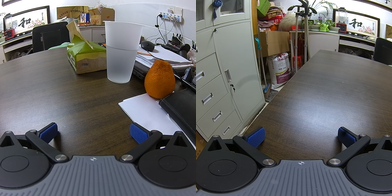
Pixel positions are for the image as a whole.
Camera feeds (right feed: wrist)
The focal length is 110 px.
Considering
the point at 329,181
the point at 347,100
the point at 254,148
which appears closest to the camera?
the point at 329,181

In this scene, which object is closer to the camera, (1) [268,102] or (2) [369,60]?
(2) [369,60]

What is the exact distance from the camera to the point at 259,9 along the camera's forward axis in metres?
1.296

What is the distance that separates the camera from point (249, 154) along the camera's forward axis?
0.068m

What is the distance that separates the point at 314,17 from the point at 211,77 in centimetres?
175.8

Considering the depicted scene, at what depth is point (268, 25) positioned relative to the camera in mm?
1579

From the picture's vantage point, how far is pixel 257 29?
4.569 feet

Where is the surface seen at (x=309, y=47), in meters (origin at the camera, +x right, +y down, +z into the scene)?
(0.211, -0.717, 1.465)

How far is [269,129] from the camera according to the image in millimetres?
160

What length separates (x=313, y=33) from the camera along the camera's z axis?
4.371ft

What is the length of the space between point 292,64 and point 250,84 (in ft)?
2.689

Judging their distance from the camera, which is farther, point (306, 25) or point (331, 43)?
point (331, 43)

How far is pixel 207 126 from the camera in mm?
650

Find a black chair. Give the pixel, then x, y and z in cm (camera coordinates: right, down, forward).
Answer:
(389, 51), at (112.5, -57.6, 87.9)

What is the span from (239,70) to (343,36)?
50.40 inches

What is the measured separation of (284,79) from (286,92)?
1409 millimetres

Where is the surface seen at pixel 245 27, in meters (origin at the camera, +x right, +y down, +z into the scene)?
(-0.434, -0.617, 0.781)

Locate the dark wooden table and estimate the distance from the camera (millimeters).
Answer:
[329,90], 236 millimeters

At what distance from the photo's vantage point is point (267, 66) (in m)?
1.586
